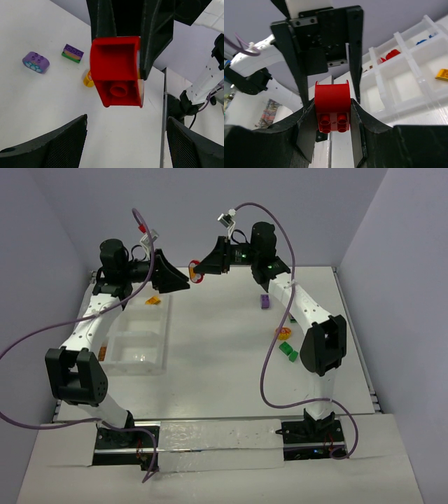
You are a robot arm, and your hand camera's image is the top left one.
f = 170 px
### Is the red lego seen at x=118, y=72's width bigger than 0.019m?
yes

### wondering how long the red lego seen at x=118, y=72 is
Best guess, 0.052m.

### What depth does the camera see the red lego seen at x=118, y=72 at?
Looks like 0.114m.

